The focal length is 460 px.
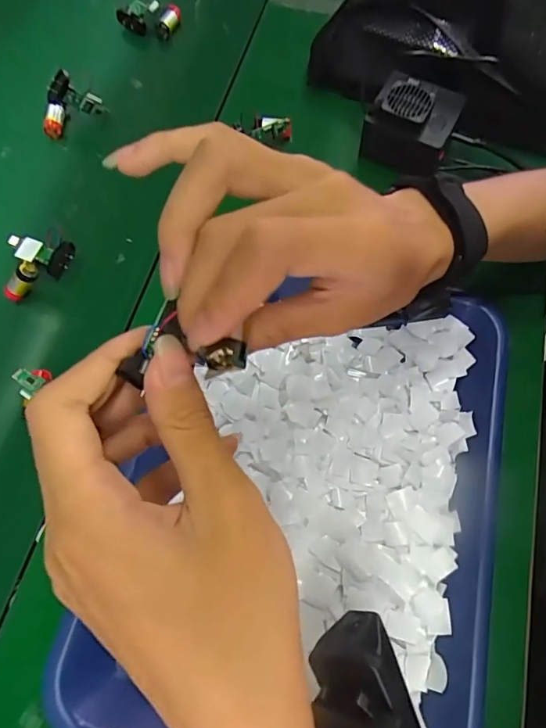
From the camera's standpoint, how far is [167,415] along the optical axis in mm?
163

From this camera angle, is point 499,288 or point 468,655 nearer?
point 468,655

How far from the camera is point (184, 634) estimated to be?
5.36 inches

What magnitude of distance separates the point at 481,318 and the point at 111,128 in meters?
0.405

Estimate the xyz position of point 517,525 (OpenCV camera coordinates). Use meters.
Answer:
(0.183, 0.120, 0.339)

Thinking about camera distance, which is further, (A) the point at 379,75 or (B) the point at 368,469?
(A) the point at 379,75

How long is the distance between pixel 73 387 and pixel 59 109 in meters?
0.413

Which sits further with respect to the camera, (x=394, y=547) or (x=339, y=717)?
(x=394, y=547)

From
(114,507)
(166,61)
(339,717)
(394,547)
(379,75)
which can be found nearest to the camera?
(114,507)

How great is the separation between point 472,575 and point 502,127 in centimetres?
40.4

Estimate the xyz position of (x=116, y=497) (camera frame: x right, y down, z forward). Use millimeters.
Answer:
(-45, 39, 141)

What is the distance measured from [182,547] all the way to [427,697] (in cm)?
24.2

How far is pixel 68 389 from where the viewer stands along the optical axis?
0.161 metres

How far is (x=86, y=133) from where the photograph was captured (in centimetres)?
47.3

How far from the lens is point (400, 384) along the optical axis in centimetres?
35.7

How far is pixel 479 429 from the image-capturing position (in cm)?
32.5

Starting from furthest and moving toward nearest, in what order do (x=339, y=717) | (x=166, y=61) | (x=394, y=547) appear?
(x=166, y=61), (x=394, y=547), (x=339, y=717)

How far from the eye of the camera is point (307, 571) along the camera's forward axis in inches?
12.45

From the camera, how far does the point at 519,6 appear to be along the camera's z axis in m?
0.421

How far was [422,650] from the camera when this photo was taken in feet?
0.962

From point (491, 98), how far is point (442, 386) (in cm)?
28.1

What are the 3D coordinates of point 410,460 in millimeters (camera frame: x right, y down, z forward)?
(101, 71, 335)

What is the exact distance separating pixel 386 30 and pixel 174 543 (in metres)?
0.490
